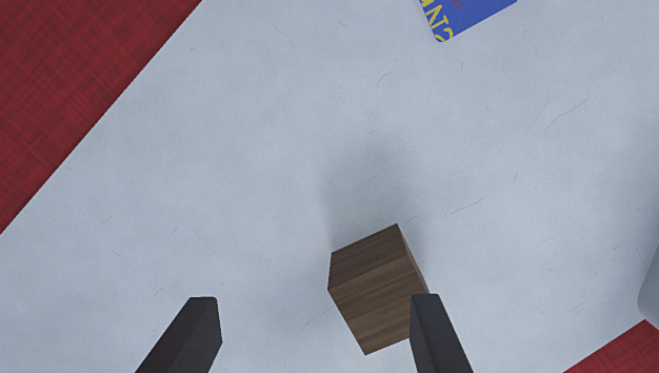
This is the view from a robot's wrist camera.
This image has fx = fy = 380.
Input: What is the depth value of the block located at (376,288)? (Unit: centimeters)
Output: The camera sees the block located at (376,288) at a depth of 16.2 cm.
Input: What's the spatial distance between the point at (356,196) and the block located at (376,288)? (Unit: centimeters)
Output: The real-world distance between the point at (356,196) and the block located at (376,288) is approximately 5.0 cm.
Input: Please compare the point at (95,370) and the point at (533,191) and say which is nearer to the camera.
Output: Out of the point at (95,370) and the point at (533,191), closest to the camera is the point at (533,191).
Input: The point at (623,108) is how far from the camera? (Unit: centimeters)
Output: In this image, the depth of the point at (623,108) is roughly 17.4 cm.
Input: Camera-to-point at (356,196) range? (Unit: centimeters)
Output: The distance from the camera to the point at (356,196) is 19.2 cm.
Input: Camera distance of the point at (485,155)? (Unit: centimeters)
Output: From the viewpoint of this photo, the point at (485,155) is 18.3 cm away.
Input: How far is the point at (411,244) from me, looking through this camera? (Unit: centimeters)
Output: The camera is separated from the point at (411,244) by 19.7 cm.
Input: I'd like the distance from the camera to the point at (337,57). (Unit: centimeters)
Output: As far as I can tell, the point at (337,57) is 17.6 cm from the camera.
